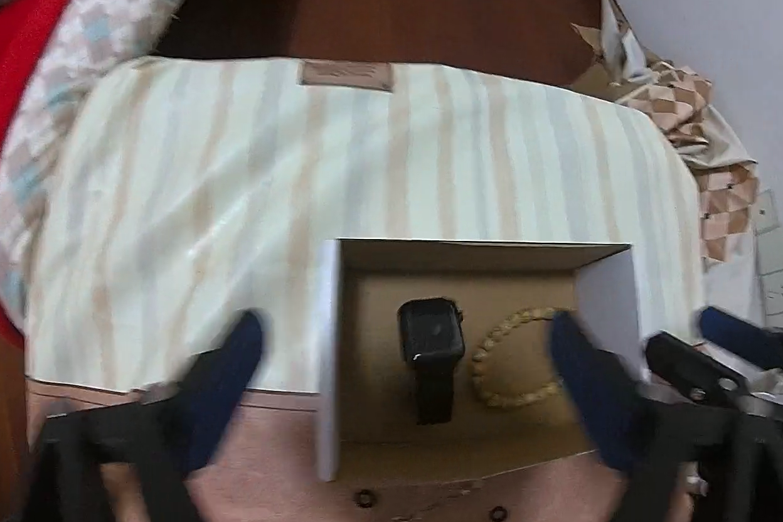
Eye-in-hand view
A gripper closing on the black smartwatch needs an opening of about 0.03 m.
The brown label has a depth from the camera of 0.29 m.
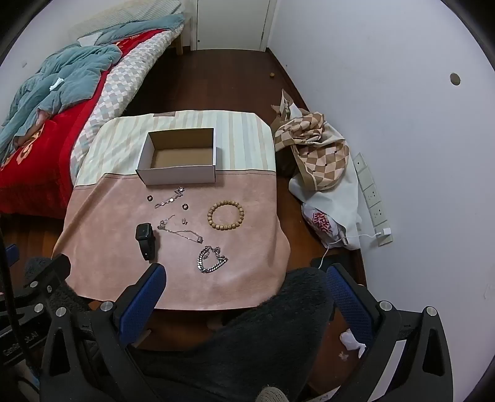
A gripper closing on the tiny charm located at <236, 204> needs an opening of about 0.08 m.
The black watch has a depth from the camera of 0.33 m.
